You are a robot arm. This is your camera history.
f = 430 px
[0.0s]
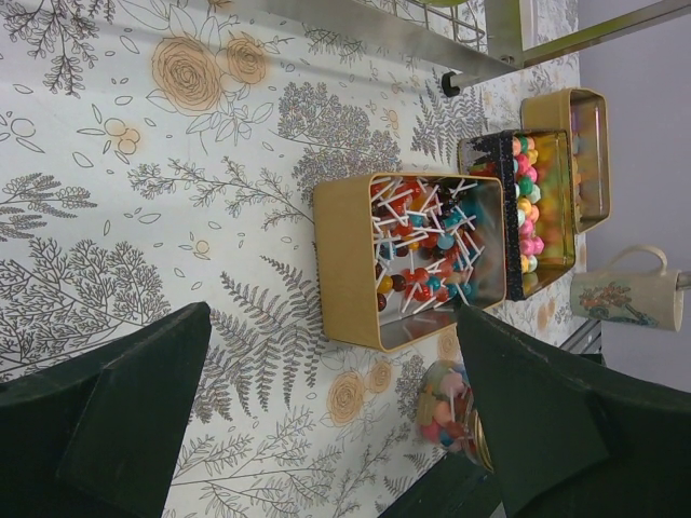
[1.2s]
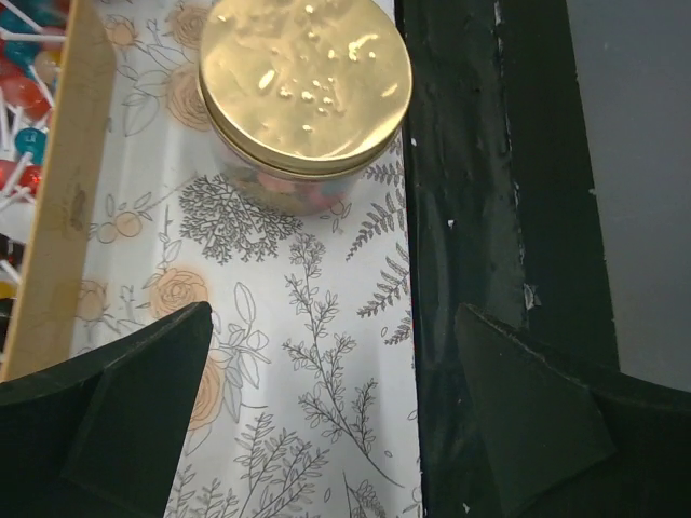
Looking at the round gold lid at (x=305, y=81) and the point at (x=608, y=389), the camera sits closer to the point at (x=608, y=389).
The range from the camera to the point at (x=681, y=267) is 25.9 centimeters.
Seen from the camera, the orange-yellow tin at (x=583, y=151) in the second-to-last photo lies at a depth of 65.4 centimeters.
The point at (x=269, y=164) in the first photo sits 26.5 centimeters from the camera.
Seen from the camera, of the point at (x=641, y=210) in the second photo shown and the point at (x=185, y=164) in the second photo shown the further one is the point at (x=641, y=210) in the second photo shown.
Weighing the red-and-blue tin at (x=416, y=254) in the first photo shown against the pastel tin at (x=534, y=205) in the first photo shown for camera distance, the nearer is the red-and-blue tin.
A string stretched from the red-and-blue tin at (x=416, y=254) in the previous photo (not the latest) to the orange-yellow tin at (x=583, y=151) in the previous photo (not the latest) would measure 45.4 centimeters.
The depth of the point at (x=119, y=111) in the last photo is 21.2 centimeters.
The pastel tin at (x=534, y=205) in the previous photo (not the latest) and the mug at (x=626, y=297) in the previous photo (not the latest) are 23.4 centimeters apart.
